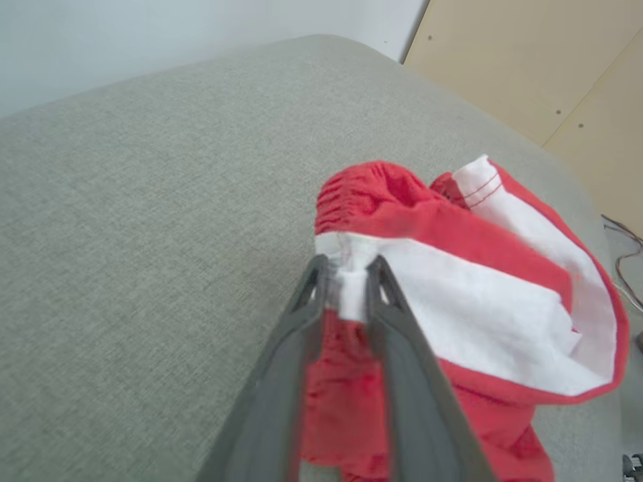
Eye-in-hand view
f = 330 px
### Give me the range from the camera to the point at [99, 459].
about 4.3 in

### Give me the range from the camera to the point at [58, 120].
about 8.5 in

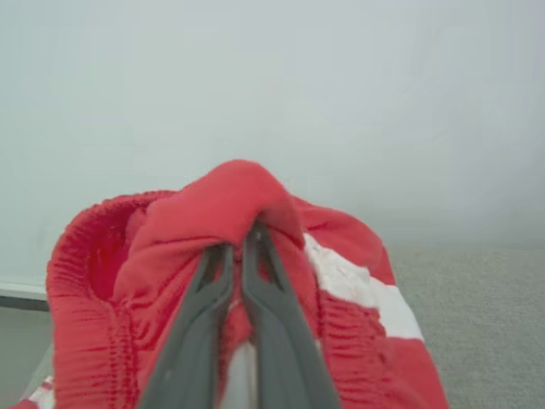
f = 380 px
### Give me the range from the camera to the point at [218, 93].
about 14.6 in

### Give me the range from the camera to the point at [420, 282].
about 11.0 in

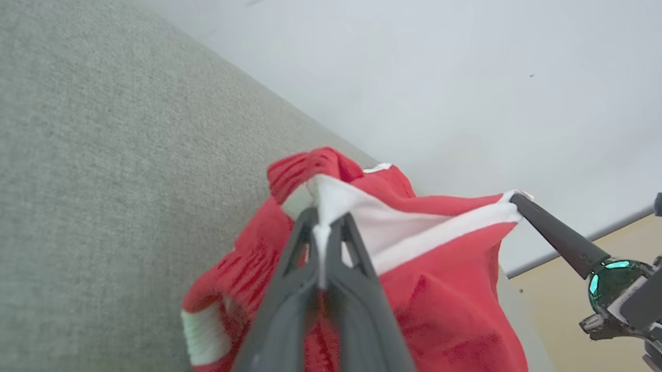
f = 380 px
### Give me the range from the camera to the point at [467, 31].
about 19.5 in

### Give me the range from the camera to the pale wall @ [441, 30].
about 19.0 in

